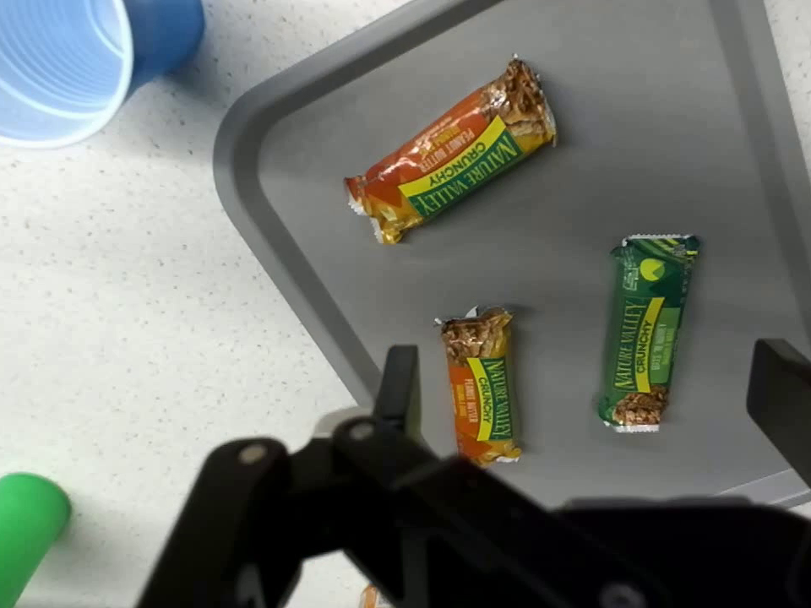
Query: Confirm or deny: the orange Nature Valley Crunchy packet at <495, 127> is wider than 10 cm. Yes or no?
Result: no
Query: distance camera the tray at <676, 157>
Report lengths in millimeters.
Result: Its depth is about 353 mm.
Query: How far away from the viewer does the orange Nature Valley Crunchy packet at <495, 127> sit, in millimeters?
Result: 323 mm or so.
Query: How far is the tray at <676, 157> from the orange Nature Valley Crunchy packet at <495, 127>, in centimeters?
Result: They're about 10.9 cm apart.
